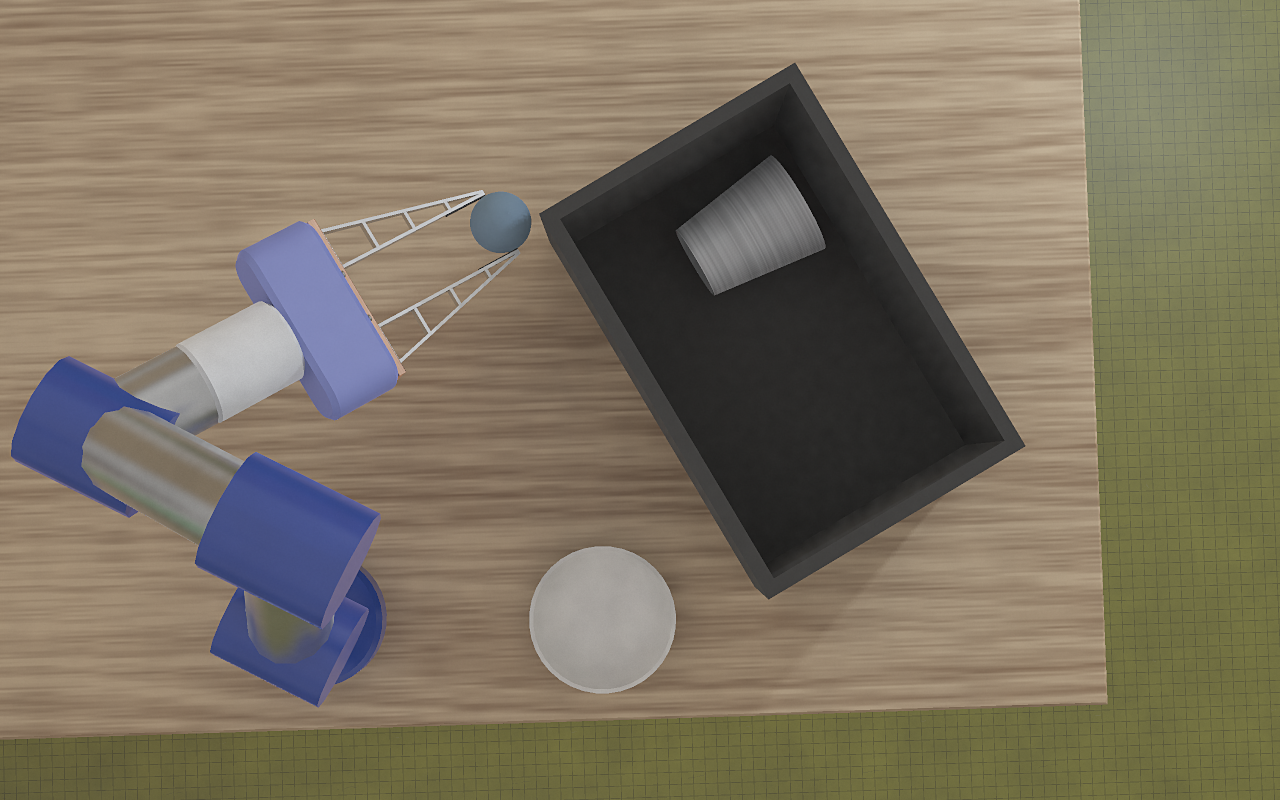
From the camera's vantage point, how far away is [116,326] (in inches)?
61.55

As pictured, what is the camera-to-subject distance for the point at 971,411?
57.07 inches

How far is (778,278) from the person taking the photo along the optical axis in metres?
1.562

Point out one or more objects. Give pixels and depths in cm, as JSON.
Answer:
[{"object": "bowl", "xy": [602, 619], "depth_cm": 155.1}]

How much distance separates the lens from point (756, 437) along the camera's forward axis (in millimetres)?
1558

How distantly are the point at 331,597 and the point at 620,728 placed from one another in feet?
3.771

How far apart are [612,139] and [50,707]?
0.597m

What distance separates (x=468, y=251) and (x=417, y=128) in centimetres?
10.1

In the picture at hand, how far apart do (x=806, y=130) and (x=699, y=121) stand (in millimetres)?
87

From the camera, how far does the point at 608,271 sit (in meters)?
1.562

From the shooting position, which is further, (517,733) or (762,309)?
(517,733)

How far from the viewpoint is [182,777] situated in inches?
89.87

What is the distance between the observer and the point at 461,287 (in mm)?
1565

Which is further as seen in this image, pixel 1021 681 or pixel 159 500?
pixel 1021 681

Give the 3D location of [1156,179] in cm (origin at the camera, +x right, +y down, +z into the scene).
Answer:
(57.2, -24.4, 230.9)

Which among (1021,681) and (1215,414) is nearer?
(1021,681)

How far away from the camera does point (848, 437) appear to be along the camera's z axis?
155.8 cm

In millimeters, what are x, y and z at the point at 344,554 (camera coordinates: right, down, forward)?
(-166, 87, 1172)
